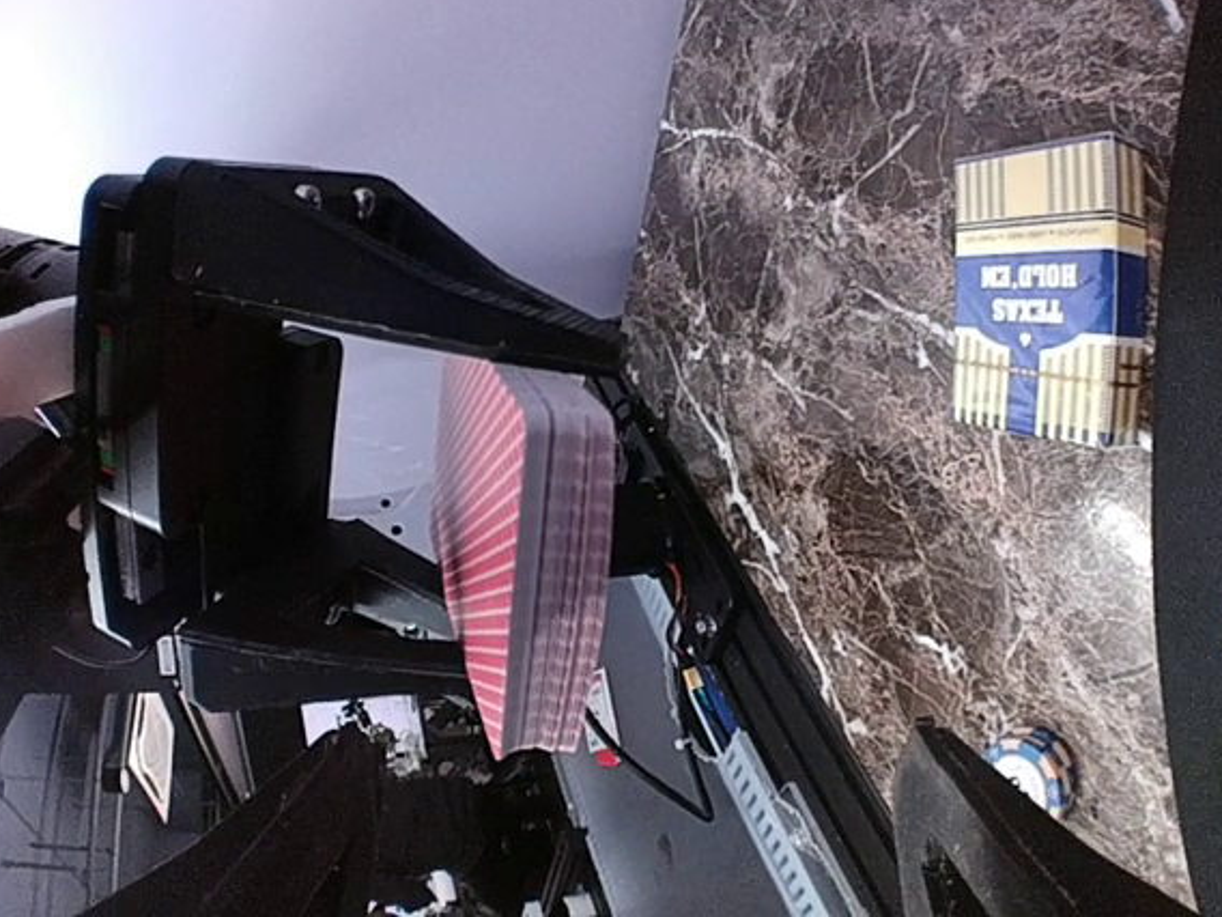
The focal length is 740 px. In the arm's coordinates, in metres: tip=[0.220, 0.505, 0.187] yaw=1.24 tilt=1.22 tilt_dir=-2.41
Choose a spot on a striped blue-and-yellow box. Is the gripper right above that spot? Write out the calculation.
Striped blue-and-yellow box: pixel (1048, 216)
Where the gripper would land: (1205, 591)
Offset right in the image ≈ -0.042 m
Offset up in the image ≈ 0.110 m
Image right, in the arm's axes = (cos(yaw), sin(yaw)) = (cos(1.24), sin(1.24)) = (0.325, 0.946)
Image up, in the arm's axes = (-sin(yaw), cos(yaw)) = (-0.946, 0.325)
Move = offset right · image right + offset up · image up = -0.042 · (0.325, 0.946) + 0.110 · (-0.946, 0.325) = (-0.118, -0.004) m
Target = tip + move = (0.220, 0.505) + (-0.118, -0.004) = (0.102, 0.501) m
Length of the move = √((-0.118)² + (-0.004)²) = 0.118 m
Lined up (within 0.02 m)? 0.118 ≥ 0.02, so no
